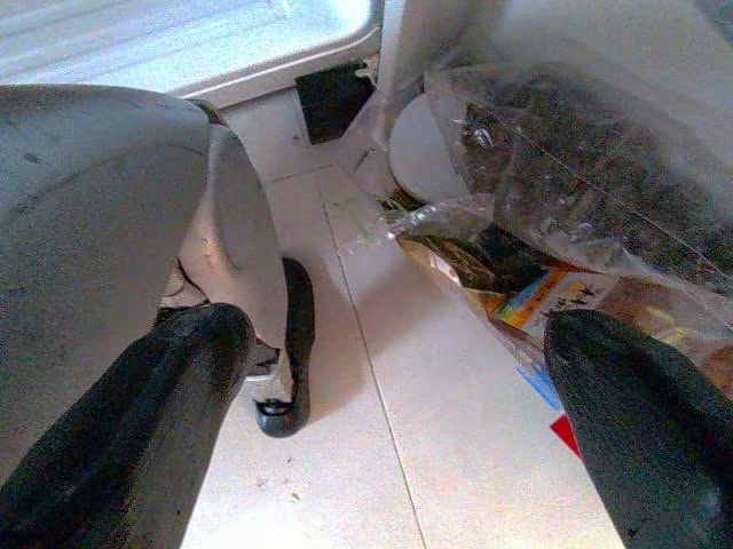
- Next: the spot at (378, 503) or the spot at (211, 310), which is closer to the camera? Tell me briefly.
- The spot at (211, 310), I think.
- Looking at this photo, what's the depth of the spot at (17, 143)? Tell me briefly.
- It's roughly 10.5 centimetres from the lens.
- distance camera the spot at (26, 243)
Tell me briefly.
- Looks like 9.8 centimetres.
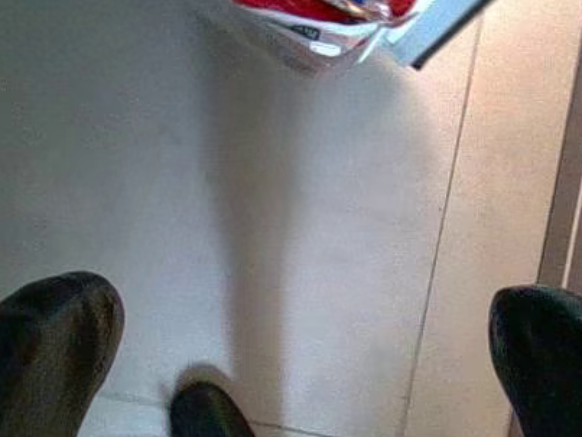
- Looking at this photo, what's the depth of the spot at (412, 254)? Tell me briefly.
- It's roughly 62.9 centimetres from the lens.
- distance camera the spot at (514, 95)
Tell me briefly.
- Looks like 64.4 centimetres.
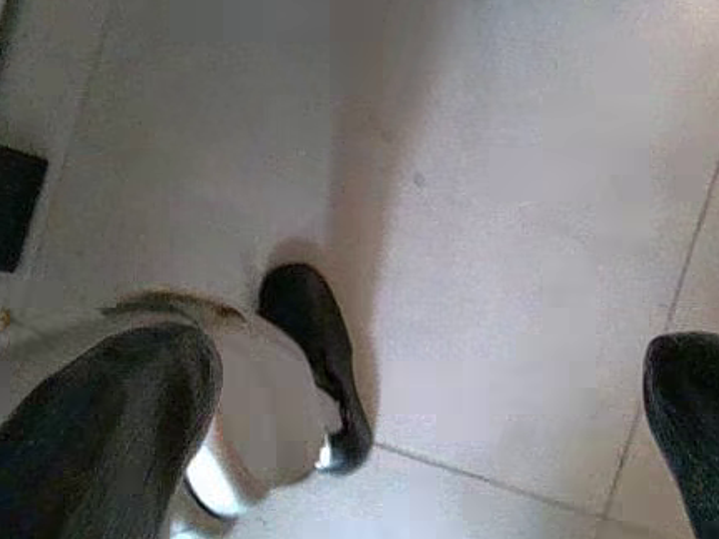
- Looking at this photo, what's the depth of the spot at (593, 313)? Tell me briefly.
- It's roughly 59.2 centimetres from the lens.
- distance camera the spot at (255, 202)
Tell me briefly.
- Looks like 61.9 centimetres.
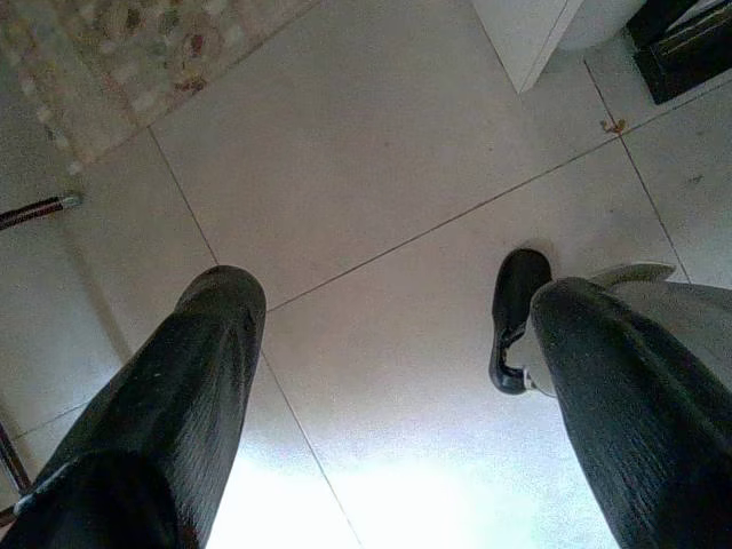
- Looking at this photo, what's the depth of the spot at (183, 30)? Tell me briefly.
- It's roughly 68.1 centimetres from the lens.
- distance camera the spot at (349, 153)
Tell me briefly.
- Looks like 65.2 centimetres.
